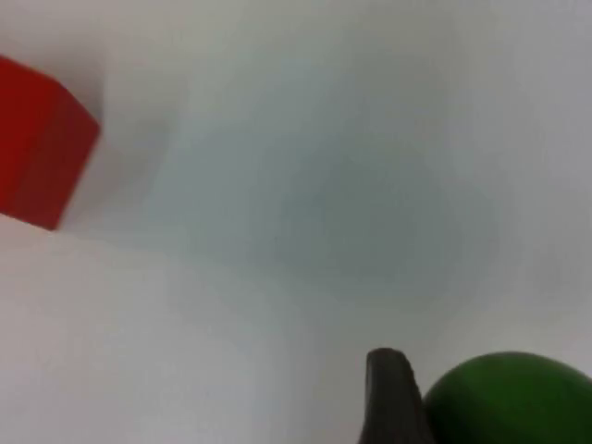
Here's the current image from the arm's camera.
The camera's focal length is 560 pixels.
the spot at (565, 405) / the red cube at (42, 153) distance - 171 mm
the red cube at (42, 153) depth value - 191 mm
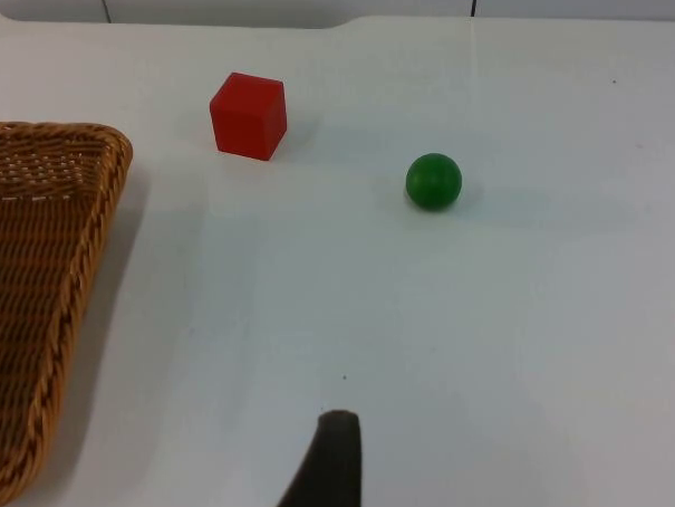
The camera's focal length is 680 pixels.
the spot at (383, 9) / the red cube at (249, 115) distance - 277 mm
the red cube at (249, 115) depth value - 551 mm
